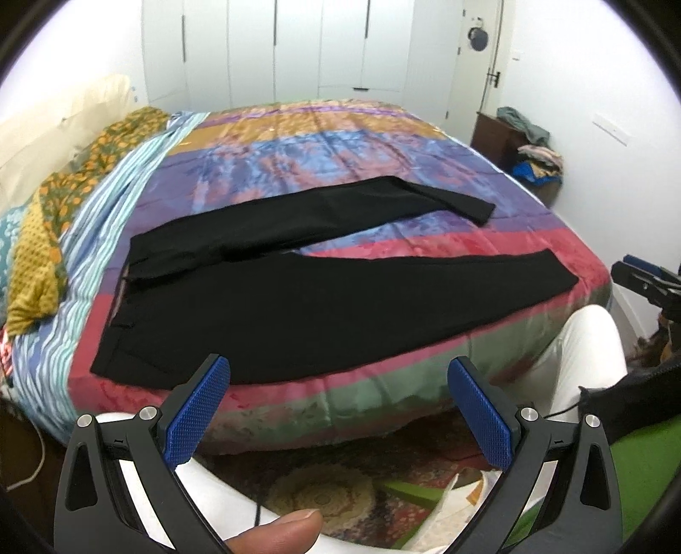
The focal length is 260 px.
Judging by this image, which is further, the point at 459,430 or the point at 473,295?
the point at 459,430

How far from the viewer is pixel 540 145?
4.389ft

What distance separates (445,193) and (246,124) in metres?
0.968

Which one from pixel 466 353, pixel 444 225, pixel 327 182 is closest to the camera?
pixel 466 353

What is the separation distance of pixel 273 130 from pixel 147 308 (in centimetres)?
90.3

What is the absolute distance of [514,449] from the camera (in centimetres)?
5.3

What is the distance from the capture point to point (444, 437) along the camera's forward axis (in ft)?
2.080

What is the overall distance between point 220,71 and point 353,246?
2234mm

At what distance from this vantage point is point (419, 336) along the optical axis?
13.12 inches

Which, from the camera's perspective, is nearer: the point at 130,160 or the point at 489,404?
the point at 489,404

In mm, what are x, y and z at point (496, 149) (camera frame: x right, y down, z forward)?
(1270, -1054, 1619)

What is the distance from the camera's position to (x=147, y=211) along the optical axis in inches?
21.06

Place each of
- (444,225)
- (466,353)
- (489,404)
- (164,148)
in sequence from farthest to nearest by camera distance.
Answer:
(164,148) > (444,225) > (466,353) > (489,404)

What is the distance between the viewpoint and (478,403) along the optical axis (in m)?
0.076

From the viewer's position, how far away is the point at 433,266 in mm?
436

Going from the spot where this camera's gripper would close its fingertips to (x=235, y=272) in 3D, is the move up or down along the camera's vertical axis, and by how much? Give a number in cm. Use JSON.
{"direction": "up", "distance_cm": 5.0}

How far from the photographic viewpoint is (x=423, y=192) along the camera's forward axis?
608 millimetres

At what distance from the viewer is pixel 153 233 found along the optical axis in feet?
1.550

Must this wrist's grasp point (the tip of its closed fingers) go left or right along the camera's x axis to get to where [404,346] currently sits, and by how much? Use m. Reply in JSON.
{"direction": "right", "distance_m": 0.087}

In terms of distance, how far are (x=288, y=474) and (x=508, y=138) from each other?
2.364 metres

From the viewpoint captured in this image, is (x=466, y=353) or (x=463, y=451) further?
(x=463, y=451)

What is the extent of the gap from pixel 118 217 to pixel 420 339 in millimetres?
766

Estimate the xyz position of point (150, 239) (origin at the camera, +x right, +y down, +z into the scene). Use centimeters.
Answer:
(-40.0, -9.2, 45.7)

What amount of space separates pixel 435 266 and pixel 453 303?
8.6 centimetres

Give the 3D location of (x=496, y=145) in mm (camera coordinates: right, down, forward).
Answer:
(1271, -1083, 1594)

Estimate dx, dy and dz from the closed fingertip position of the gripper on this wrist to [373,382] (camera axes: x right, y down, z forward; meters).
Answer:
(0.046, 0.090, 0.177)

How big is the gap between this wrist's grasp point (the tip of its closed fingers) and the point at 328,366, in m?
0.189
